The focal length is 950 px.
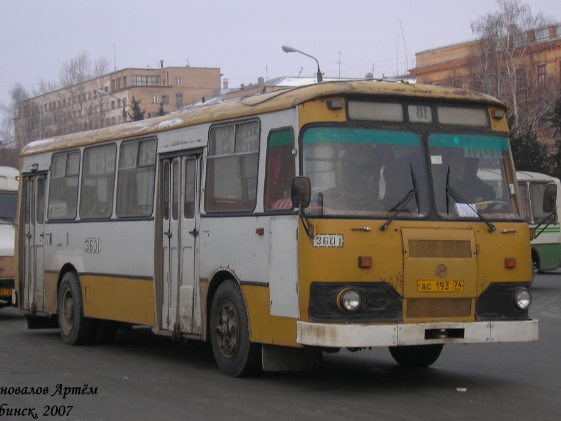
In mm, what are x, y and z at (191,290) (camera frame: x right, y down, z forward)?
(-1008, 904, 10753)

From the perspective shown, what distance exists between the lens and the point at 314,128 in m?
8.91

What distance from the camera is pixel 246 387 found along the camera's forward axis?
30.4 ft

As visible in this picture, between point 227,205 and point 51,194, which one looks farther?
point 51,194

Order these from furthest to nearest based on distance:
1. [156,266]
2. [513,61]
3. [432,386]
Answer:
1. [513,61]
2. [156,266]
3. [432,386]

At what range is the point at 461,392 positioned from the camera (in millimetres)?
8974

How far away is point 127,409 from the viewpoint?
8.22 m

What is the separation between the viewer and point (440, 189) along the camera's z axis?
9.17 meters

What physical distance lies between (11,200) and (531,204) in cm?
1611

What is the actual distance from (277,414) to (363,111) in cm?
301

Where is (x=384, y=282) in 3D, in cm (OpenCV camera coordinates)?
(95, 66, 869)

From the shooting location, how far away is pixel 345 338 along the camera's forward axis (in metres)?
8.40

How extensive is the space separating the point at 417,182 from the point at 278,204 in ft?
4.45

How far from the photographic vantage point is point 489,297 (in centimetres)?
913

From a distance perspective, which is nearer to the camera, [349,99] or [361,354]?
[349,99]

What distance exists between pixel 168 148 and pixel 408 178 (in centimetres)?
358

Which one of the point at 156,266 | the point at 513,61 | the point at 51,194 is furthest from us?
the point at 513,61

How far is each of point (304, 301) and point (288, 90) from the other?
2.28m

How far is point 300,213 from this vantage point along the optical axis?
867cm

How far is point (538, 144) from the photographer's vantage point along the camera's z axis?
4863cm

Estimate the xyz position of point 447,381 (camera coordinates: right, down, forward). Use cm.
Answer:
(172, 176, 977)

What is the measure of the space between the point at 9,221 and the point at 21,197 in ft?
14.2
